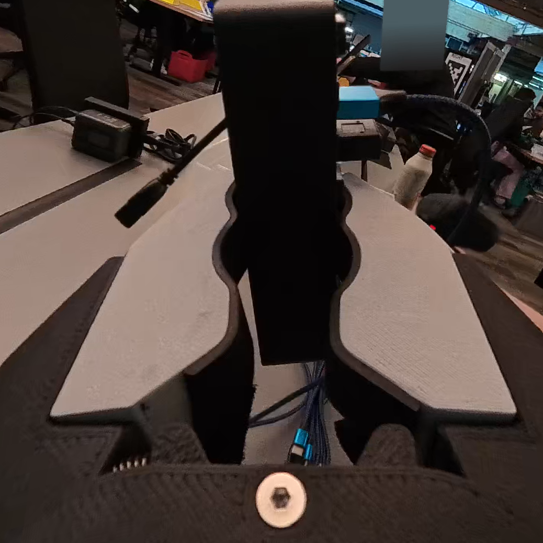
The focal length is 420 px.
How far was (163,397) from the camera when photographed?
7.0 centimetres

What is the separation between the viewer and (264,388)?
1.301 feet

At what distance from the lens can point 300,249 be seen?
0.376 feet

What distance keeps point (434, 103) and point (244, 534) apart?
0.128 m

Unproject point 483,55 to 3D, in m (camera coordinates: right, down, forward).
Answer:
(0.917, -0.933, 1.644)

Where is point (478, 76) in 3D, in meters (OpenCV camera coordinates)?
(0.914, -0.858, 1.687)

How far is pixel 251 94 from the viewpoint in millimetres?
89

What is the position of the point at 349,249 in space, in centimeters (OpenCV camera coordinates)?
(1.8, -0.6, 9.6)

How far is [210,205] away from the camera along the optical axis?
109mm

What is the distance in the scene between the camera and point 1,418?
69 mm

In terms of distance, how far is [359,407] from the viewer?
75 mm

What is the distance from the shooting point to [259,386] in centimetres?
39.8

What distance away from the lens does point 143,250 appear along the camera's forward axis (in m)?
0.097
